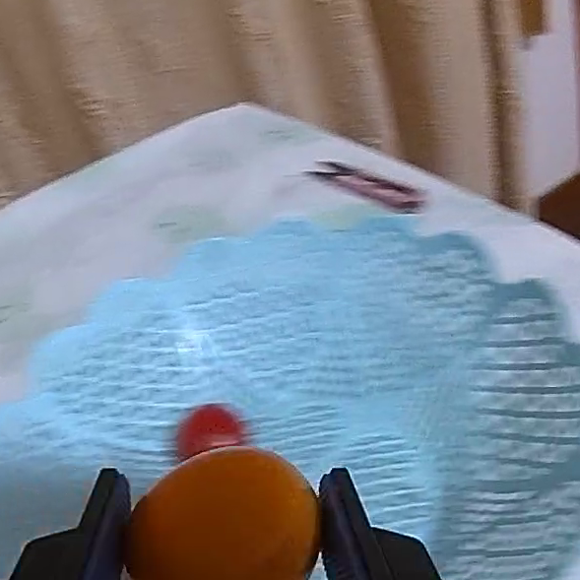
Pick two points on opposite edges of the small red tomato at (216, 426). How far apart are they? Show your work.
Physical span ~ 2.6 cm
Edge pixels: (176, 437), (240, 420)
Span in the image = sqrt((240 - 176)**2 + (437 - 420)**2) = 66 px
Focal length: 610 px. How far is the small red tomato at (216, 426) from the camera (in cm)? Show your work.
Distance = focal length * physical span / span in the image = 610 * 2.6 / 66 = 24.0 cm
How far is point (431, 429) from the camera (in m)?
0.220
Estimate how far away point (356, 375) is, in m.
0.251
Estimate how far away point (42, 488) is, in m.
0.220
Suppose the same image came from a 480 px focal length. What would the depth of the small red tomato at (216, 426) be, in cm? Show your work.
Distance = focal length * physical span / span in the image = 480 * 2.6 / 66 = 18.9 cm
